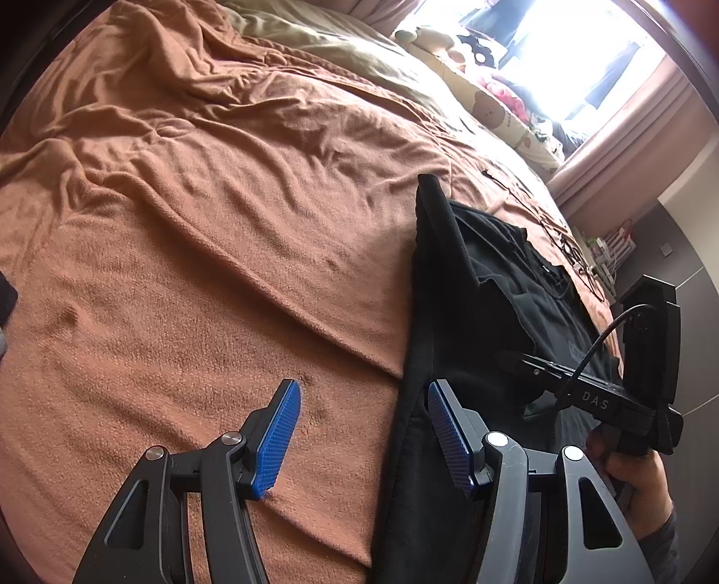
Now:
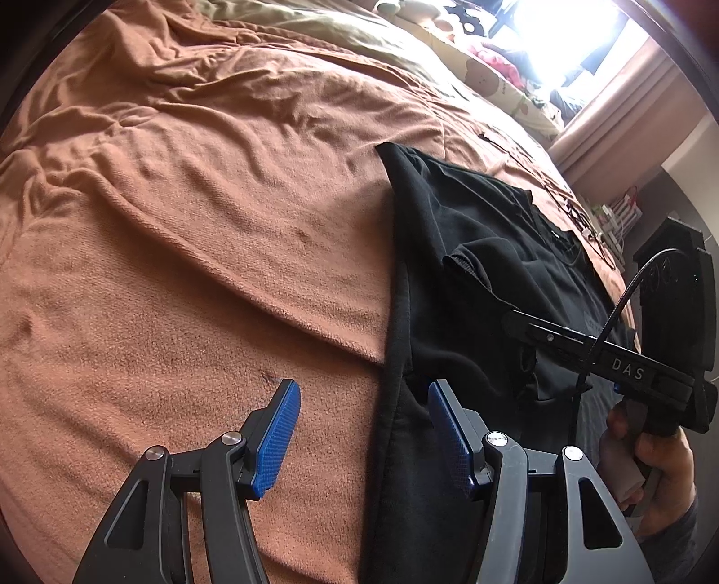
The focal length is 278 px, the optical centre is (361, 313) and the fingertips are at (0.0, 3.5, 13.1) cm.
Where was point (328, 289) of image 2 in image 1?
[353, 312]
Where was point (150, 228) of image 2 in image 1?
[203, 244]
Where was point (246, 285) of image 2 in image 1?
[291, 304]
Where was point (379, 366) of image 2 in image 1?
[395, 377]
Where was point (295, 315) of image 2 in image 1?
[330, 331]
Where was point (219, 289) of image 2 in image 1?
[267, 304]
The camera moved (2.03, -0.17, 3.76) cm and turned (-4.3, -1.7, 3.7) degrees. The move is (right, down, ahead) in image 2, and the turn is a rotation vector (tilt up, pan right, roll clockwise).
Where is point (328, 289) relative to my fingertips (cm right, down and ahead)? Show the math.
Match in image 1: (353, 312)
Lens distortion: small
Without the rotation = (353, 312) rotated by (4.3, 1.7, -3.7) degrees = (361, 291)
Parallax in x = 361 − 328 = 33 px
Pixels from centre = 361 − 361 = 0 px
Depth = (focal length × move right − pixels from centre × move ahead) ÷ parallax = (278 × 2.03 − 0 × 3.76) ÷ 33 = (564.34 − 0) ÷ 33 = 564.34 ÷ 33 = 17.1 cm
Right of the camera = (x − centre x) × depth ÷ focal length = (328 − 361) × 17.1 ÷ 278 = -2.0 cm
Down from the camera = (y − centre y) × depth ÷ focal length = (289 − 313) × 17.1 ÷ 278 = -1.5 cm
From the fingertips = (right, down, depth) − fingertips = (-2.0, -1.5, 17.1) − (0.0, 3.5, 13.1) = (-2.0, -5.0, 4.0) cm
If I closed now, would that point be between the fingertips? no
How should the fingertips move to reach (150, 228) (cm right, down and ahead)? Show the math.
Match in image 1: (203, 244)
Lens distortion: too large to triangulate
Depth by eye ≈ 12.4 cm
Right of the camera ≈ -12.5 cm
Down from the camera ≈ -5.0 cm
From the fingertips = (right, down, depth) − fingertips = (-12.5, -5.0, 12.4) − (0.0, 3.5, 13.1) = (-12.5, -8.5, -0.7) cm
If I closed now, would that point be between the fingertips? no
